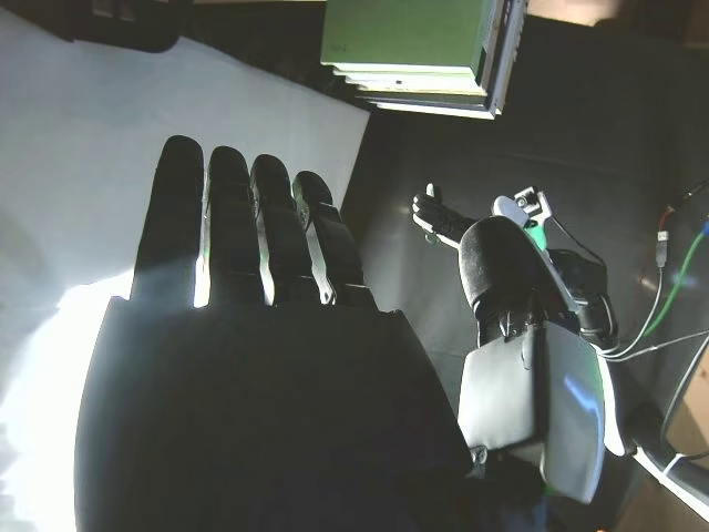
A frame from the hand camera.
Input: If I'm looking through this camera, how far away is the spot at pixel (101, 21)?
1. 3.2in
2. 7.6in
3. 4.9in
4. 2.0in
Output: 2. 7.6in
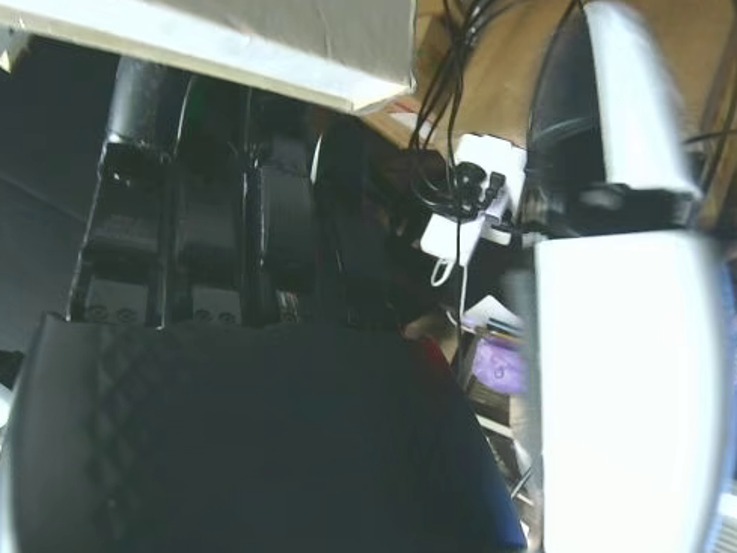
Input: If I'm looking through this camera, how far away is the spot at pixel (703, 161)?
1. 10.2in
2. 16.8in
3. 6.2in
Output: 2. 16.8in
